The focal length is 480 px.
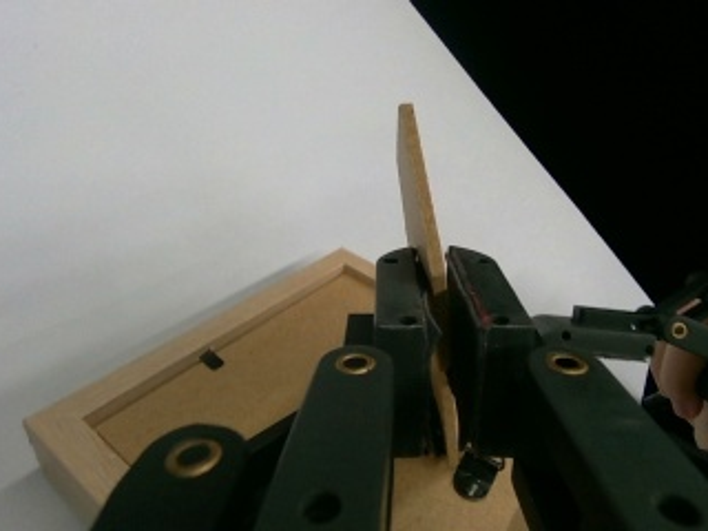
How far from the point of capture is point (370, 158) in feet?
0.968

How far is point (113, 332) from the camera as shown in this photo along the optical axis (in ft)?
0.534

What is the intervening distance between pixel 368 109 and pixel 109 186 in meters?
0.186

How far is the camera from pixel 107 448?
10.7 cm

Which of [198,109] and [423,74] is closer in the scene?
[198,109]

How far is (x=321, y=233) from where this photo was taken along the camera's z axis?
0.782 feet

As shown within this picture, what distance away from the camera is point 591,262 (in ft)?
1.361

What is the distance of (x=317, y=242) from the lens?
0.766 ft

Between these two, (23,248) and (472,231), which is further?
(472,231)

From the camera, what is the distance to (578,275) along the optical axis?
38.5 cm

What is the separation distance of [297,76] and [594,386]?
0.276 meters

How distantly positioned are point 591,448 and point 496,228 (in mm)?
308

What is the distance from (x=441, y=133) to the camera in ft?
1.207

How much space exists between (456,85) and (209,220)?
31.5 cm

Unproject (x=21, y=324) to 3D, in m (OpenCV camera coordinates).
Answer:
(-0.100, 0.018, 0.149)

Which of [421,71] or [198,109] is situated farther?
[421,71]

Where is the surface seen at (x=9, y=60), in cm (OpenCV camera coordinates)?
(-13.1, -7.8, 18.9)
